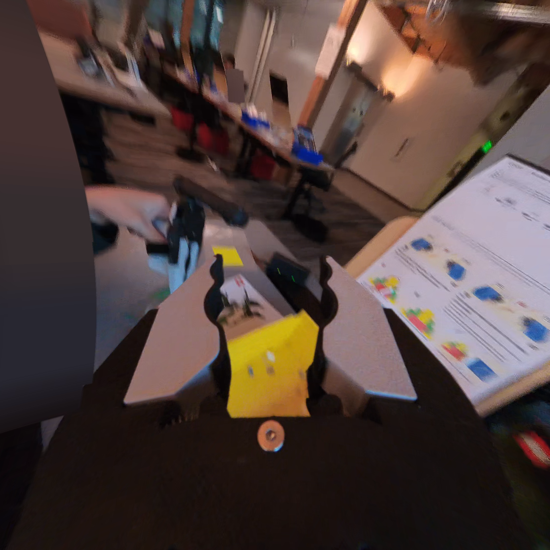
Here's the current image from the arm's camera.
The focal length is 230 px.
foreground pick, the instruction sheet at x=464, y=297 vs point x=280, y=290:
the instruction sheet at x=464, y=297
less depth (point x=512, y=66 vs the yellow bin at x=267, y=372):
the yellow bin at x=267, y=372
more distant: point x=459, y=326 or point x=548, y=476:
point x=459, y=326
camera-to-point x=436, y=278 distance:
0.434m
